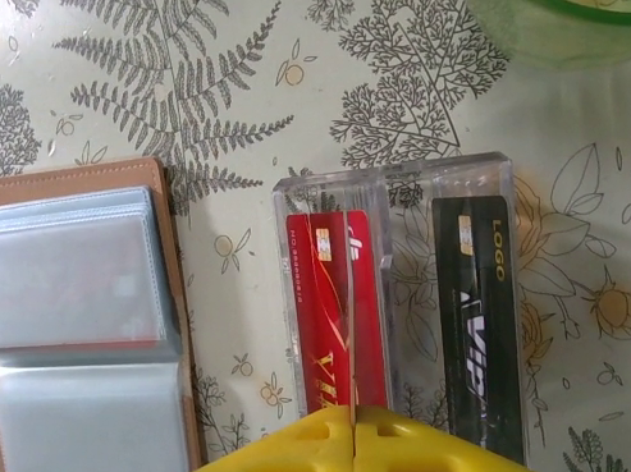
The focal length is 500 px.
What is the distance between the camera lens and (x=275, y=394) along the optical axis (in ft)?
0.681

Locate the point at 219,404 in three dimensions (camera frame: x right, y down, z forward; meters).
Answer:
(-0.041, 0.072, 0.216)

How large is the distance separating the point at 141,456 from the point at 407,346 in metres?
0.125

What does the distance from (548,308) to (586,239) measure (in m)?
0.028

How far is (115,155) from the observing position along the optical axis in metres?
0.218

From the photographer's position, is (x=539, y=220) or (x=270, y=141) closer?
(x=539, y=220)

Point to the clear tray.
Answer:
(394, 180)

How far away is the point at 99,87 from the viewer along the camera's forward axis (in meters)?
0.217

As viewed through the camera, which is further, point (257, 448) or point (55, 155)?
point (55, 155)

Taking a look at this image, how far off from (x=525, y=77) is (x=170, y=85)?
137 mm

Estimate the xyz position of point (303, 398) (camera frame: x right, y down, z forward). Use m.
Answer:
(-0.004, 0.063, 0.195)

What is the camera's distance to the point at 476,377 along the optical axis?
138mm

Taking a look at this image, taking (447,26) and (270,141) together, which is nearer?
(447,26)

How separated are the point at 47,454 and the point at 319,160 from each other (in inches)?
7.11

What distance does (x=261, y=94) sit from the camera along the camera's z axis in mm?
197

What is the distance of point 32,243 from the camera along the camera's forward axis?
0.220 metres

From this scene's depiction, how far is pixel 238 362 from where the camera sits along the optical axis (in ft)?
0.693

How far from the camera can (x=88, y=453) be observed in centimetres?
22.4

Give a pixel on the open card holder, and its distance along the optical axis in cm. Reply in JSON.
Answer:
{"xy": [68, 343], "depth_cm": 22.0}
